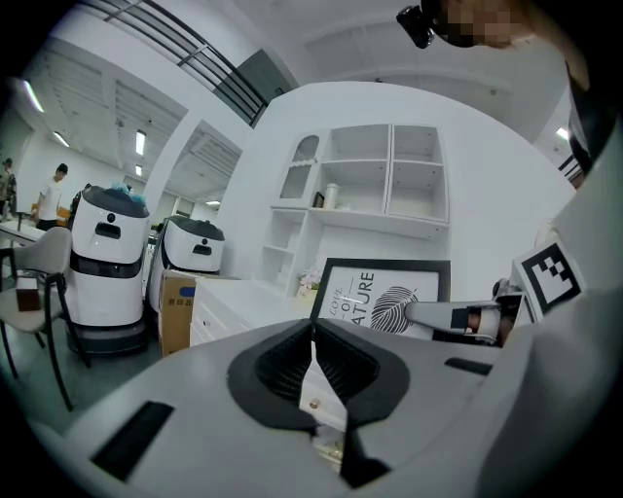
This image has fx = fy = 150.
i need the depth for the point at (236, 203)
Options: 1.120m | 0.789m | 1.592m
1.592m
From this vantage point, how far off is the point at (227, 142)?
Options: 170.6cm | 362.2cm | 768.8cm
170.6cm
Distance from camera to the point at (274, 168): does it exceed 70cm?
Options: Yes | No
Yes
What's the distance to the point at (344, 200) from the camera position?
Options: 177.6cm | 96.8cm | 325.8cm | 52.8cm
96.8cm
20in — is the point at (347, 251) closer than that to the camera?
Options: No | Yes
No
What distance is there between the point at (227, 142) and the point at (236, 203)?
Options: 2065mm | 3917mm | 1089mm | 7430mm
1089mm
